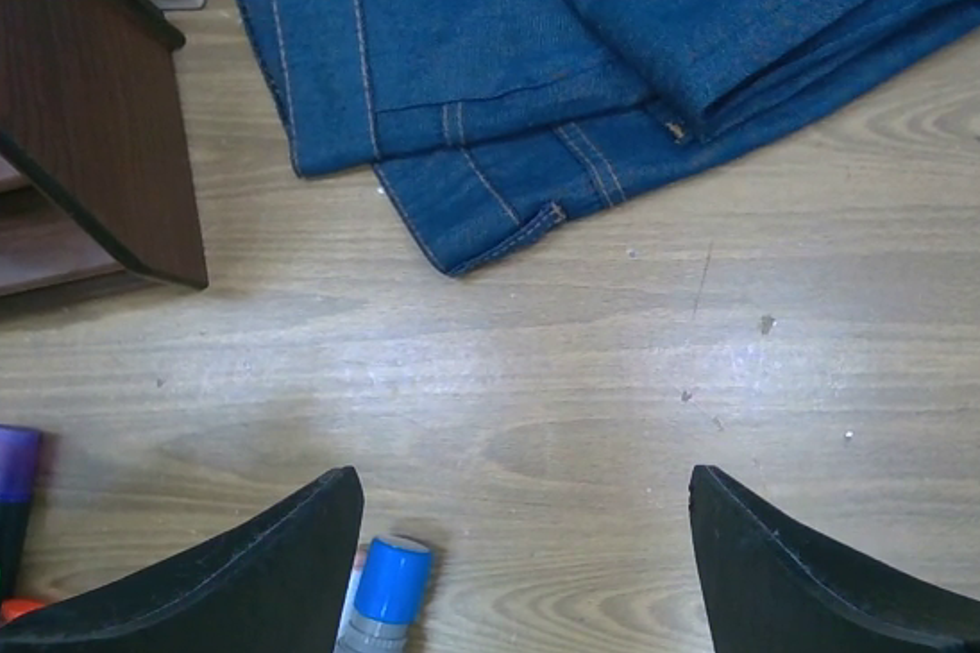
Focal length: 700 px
How far do the fingertips need to slide left or right to match up with the jeans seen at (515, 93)? (Unit: centimetres)
It comes to 0.7 centimetres left.
Are my finger tips less than 70 centimetres off from the purple marker? Write 1 for yes and 0 for no.
1
Along the approach direction, how far is the jeans past the fingertips? (Unit: centimetres)
Approximately 21.7 centimetres.
